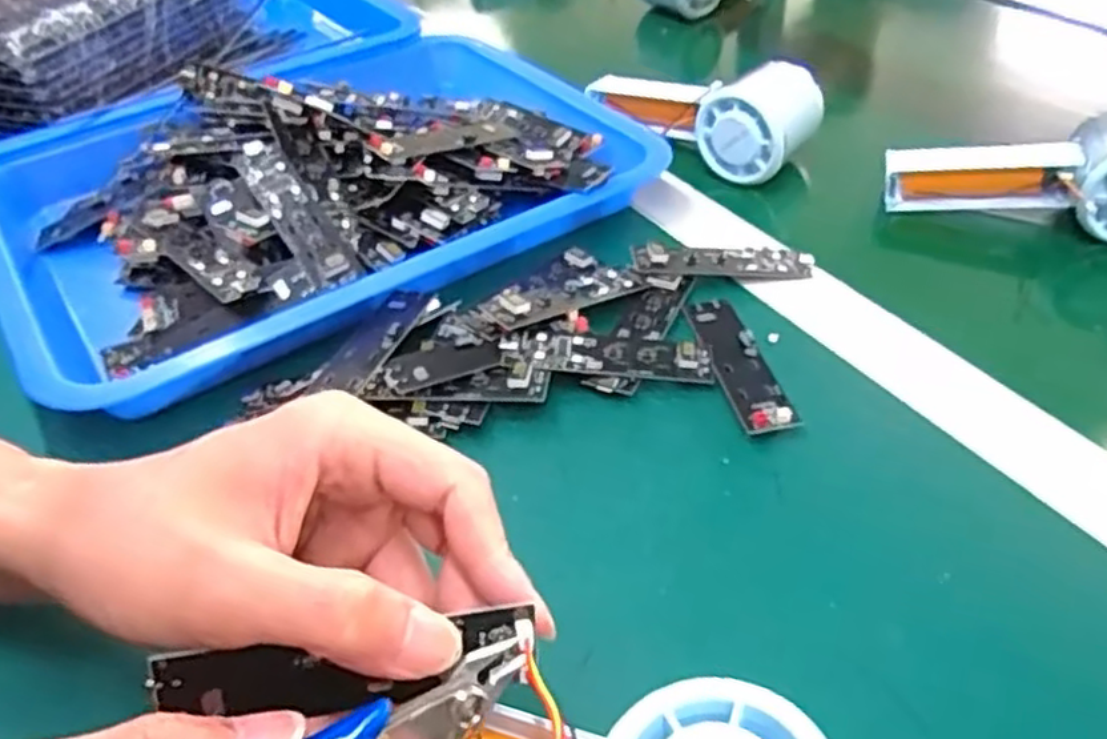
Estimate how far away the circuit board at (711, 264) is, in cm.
43.4
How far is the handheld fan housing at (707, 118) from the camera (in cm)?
54.5
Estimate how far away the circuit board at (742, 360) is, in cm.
38.5
